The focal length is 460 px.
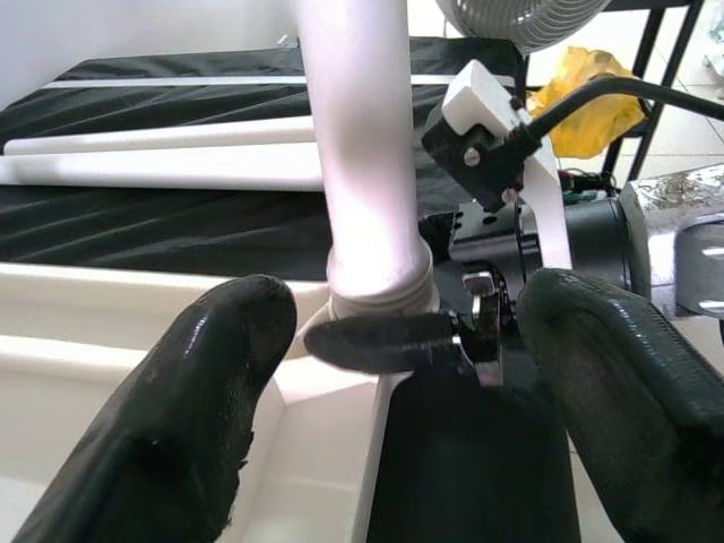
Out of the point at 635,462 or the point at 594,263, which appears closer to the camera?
the point at 635,462

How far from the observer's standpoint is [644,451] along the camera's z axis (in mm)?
68

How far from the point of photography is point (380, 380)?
0.221 m

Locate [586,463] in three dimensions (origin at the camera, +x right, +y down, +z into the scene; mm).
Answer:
(40, 35, 82)

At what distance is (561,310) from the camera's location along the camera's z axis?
79 millimetres

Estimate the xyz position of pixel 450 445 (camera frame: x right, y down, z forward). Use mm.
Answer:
(43, 87, 227)

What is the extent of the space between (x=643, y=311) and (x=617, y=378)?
0.011 metres

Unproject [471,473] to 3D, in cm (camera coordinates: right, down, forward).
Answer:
(5.1, 9.7, 21.9)

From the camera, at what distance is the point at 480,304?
0.631 feet

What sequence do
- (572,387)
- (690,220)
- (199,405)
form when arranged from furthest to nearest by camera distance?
(690,220) → (572,387) → (199,405)

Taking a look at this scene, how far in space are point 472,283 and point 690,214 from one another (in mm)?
82

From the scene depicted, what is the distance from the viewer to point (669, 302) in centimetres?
17.2

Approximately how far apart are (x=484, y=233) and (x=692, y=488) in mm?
145

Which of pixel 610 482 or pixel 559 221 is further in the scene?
pixel 559 221

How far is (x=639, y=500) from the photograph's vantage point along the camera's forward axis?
67 millimetres

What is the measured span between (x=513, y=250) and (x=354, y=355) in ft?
0.272

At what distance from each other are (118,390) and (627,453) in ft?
0.252

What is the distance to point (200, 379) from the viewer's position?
2.48 inches

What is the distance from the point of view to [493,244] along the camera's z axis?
0.193 meters

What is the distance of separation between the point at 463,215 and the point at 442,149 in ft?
0.151

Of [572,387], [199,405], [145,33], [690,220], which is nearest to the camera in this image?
[199,405]

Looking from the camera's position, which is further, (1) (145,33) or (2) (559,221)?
(1) (145,33)

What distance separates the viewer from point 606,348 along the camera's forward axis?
0.066m
